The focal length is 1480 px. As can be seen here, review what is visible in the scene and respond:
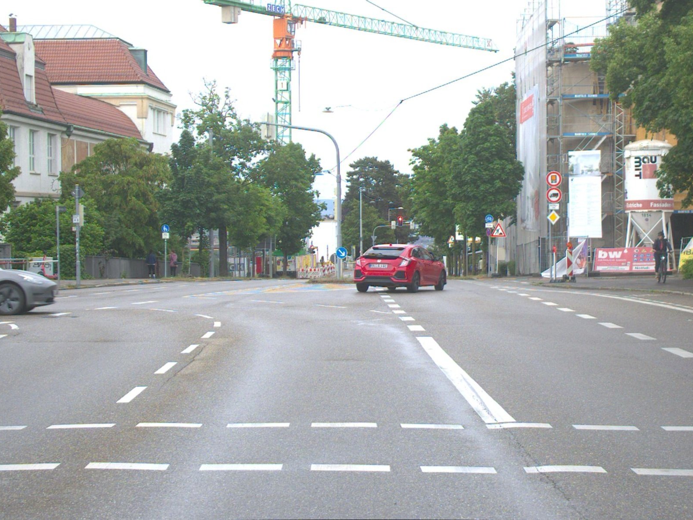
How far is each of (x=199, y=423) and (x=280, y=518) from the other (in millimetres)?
4373

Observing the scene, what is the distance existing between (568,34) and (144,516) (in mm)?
73937

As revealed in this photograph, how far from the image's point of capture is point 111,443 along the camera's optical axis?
10950mm

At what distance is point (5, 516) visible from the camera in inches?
316

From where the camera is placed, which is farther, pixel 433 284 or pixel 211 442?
pixel 433 284

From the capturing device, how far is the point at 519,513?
26.9 feet

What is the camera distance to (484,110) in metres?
78.9

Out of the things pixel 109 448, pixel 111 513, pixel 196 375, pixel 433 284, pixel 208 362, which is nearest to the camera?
pixel 111 513

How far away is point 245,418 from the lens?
12.5 meters

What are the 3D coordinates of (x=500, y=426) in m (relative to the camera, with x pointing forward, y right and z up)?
(11.97, 1.24, -1.34)

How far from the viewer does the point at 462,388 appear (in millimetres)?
14910

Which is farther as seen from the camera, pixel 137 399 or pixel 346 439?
pixel 137 399

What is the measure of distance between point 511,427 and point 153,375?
5.57 meters

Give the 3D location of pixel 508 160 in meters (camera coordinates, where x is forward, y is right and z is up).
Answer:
(77.75, 8.49, 5.18)

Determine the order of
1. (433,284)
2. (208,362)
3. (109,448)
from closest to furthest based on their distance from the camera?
(109,448), (208,362), (433,284)

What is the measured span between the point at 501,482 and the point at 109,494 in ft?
7.88

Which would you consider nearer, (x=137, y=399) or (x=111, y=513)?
(x=111, y=513)

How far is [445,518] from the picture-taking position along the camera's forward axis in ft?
26.5

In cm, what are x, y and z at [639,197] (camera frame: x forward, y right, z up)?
(7307, 1446, 304)

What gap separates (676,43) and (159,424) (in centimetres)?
3928

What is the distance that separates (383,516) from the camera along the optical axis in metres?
7.98

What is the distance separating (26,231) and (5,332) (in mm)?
46930

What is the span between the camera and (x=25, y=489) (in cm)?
890
